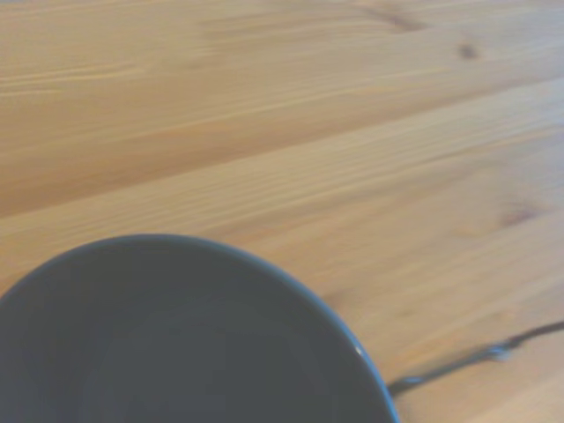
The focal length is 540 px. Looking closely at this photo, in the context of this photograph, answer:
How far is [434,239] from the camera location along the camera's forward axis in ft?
1.21

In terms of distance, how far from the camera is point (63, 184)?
0.32 meters

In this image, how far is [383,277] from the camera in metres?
0.34

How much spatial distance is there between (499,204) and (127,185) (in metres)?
0.26

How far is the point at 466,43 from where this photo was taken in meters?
0.47

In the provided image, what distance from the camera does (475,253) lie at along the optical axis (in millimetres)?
370

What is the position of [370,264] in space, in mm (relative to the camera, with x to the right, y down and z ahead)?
(58, 32, 347)

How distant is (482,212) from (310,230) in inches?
5.19

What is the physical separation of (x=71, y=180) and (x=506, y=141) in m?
0.32

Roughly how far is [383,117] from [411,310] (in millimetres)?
153

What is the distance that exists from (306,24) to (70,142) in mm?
210

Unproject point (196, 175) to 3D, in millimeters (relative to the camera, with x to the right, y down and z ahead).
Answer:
(-54, -25, 348)

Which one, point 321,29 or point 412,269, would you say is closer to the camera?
point 412,269

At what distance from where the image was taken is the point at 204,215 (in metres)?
0.34

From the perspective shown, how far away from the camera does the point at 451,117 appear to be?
1.411 feet

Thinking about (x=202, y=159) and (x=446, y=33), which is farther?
(x=446, y=33)

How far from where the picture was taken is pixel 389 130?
0.41m

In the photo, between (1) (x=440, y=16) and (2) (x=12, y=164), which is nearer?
(2) (x=12, y=164)

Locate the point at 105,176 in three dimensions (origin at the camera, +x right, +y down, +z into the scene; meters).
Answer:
(-0.107, -0.023, 0.332)

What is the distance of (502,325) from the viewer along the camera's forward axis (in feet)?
1.14

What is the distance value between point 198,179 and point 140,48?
109 mm
